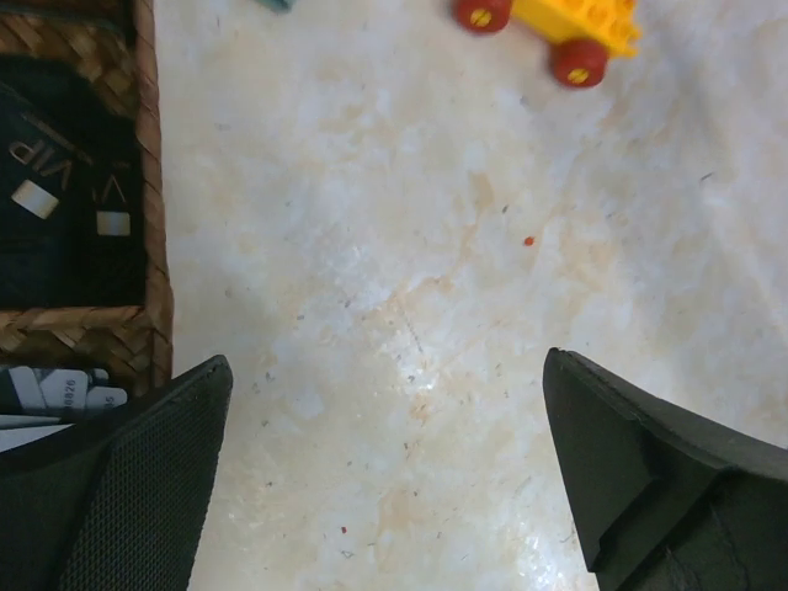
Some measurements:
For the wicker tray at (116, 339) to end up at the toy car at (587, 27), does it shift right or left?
right
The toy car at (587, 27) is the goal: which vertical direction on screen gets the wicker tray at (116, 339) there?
up
